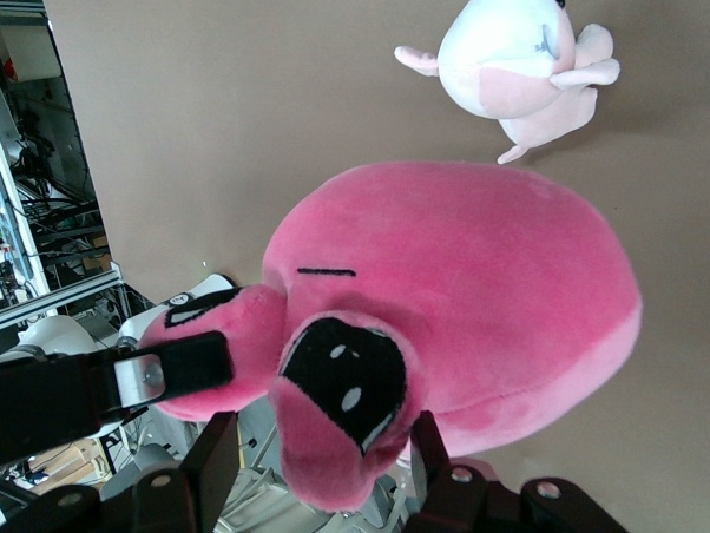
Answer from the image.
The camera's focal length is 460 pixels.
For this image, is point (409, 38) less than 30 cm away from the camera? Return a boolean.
false
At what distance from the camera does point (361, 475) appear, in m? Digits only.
0.144
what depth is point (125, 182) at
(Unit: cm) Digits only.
122.8
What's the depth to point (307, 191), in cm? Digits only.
76.5
